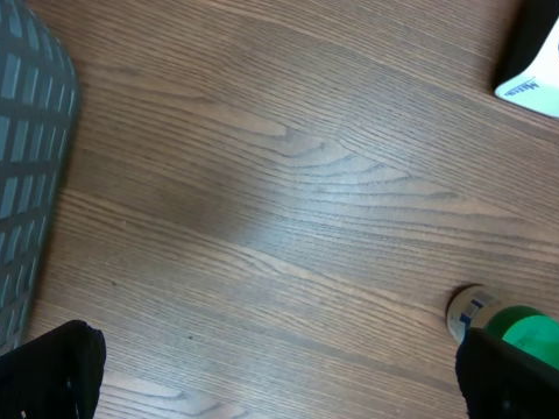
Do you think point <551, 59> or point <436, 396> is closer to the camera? Point <551, 59>.
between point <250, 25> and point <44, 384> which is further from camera Point <250, 25>.
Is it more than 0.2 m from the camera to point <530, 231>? Yes.
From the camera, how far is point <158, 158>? 0.35 m.
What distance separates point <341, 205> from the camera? 0.37 m.
